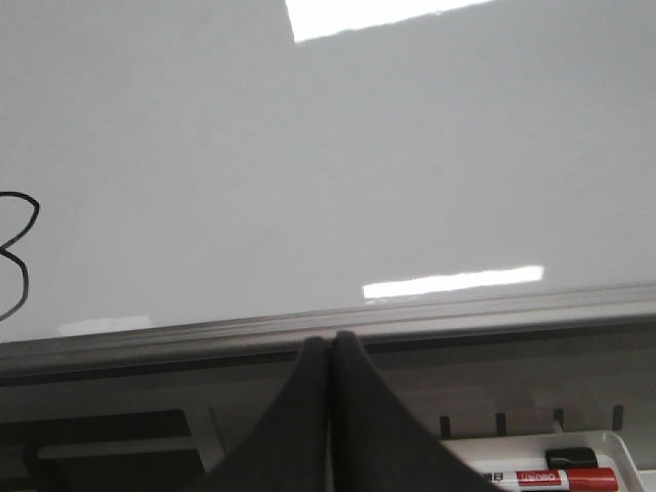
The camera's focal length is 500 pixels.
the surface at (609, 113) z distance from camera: 285mm
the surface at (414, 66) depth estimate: 305mm
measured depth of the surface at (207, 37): 329mm
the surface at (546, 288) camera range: 283mm
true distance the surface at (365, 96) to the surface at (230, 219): 113mm
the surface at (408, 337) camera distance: 288mm
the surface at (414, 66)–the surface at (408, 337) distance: 162mm
